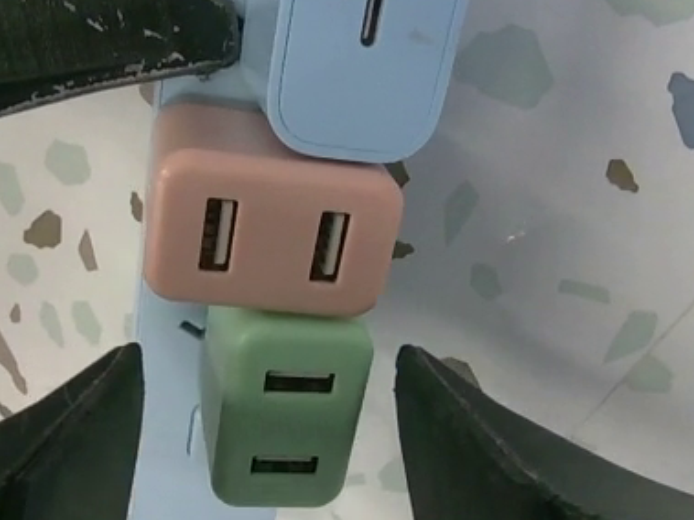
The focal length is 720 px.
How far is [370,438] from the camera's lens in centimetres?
20.0

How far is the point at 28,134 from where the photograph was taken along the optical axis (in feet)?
0.734

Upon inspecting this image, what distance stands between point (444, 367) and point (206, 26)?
0.075 m

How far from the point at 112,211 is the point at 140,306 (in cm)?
7.4

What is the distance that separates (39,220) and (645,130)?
0.182 m

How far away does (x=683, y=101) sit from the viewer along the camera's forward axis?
0.148 m

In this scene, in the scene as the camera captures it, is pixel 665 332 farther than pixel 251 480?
Yes

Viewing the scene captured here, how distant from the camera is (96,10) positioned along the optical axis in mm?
123

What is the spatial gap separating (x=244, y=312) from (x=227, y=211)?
0.019 meters

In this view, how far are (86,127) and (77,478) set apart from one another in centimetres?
14.1

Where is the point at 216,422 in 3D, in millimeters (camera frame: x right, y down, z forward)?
(-23, 28, 123)

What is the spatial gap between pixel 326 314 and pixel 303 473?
30 millimetres

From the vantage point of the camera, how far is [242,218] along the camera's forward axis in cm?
11.2

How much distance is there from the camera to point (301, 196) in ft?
0.371

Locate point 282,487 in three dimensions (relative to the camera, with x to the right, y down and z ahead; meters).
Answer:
(-0.012, 0.041, 0.128)

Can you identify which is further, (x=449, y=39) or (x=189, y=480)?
(x=189, y=480)

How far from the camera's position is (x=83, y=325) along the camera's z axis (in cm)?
23.7

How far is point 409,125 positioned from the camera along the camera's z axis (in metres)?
0.116

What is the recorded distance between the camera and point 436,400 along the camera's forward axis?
0.373 ft

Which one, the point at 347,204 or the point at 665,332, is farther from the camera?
the point at 665,332

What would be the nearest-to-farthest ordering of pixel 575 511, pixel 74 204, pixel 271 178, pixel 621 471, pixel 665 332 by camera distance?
pixel 575 511 → pixel 621 471 → pixel 271 178 → pixel 665 332 → pixel 74 204

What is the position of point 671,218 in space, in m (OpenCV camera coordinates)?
(0.066, -0.008, 0.154)

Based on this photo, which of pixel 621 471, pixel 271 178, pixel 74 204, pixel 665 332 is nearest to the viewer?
pixel 621 471
